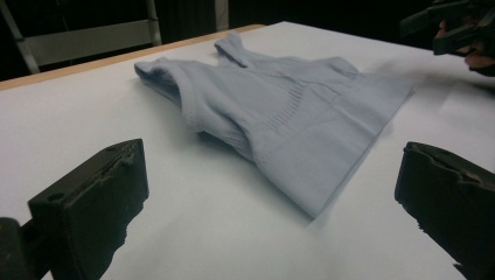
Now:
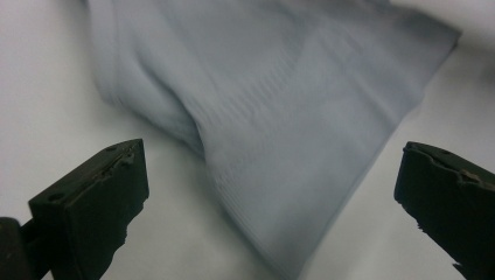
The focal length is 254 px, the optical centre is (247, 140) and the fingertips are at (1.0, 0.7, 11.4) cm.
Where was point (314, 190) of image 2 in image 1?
[322, 171]
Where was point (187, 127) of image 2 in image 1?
[238, 136]
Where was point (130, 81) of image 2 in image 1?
[203, 114]
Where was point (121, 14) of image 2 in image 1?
[196, 83]
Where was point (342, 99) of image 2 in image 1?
[333, 122]
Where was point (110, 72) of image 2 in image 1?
[192, 110]
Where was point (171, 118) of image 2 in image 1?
[228, 132]
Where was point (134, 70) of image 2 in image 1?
[205, 108]
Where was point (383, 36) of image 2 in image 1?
[356, 89]
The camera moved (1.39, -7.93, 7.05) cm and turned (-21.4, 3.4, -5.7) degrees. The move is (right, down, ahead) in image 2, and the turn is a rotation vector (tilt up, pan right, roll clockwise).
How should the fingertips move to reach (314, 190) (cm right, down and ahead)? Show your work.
In image 1: (322, 171)
Lens distortion: small
Without the rotation = (322, 171) rotated by (21.4, -3.4, 5.7) degrees = (308, 82)
Parallax in y = 82 - 190 = -108 px
Pixels from centre = 82 - 140 = -58 px
Depth = (focal length * move down - pixels from centre * move ahead) / parallax = (254 * (-7.93) - (-58) * 7.05) / (-108) = (-2014.22 - (-408.9)) / (-108) = -1605.32 / (-108) = 14.9 cm
Right of the camera = (x - centre x) * depth / focal length = (314 - 247) * 14.9 / 254 = 3.9 cm
Down from the camera = (y - centre y) * depth / focal length = (190 - 140) * 14.9 / 254 = 2.9 cm
Offset = (right, down, depth) - fingertips = (3.9, 2.9, 14.9) - (1.0, 0.7, 11.4) = (2.9, 2.2, 3.5) cm
Is that point where the fingertips would close? no
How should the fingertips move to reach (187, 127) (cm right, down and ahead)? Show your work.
In image 1: (238, 136)
Lens distortion: small
Without the rotation = (238, 136) rotated by (21.4, -3.4, 5.7) degrees = (227, 34)
Parallax in y = 34 - 127 = -93 px
Pixels from centre = 34 - 140 = -106 px
Depth = (focal length * move down - pixels from centre * move ahead) / parallax = (254 * (-7.93) - (-106) * 7.05) / (-93) = (-2014.22 - (-747.3)) / (-93) = -1266.92 / (-93) = 13.6 cm
Right of the camera = (x - centre x) * depth / focal length = (187 - 247) * 13.6 / 254 = -3.2 cm
Down from the camera = (y - centre y) * depth / focal length = (127 - 140) * 13.6 / 254 = -0.7 cm
Offset = (right, down, depth) - fingertips = (-3.2, -0.7, 13.6) - (1.0, 0.7, 11.4) = (-4.2, -1.4, 2.2) cm
Is that point where the fingertips would close? no
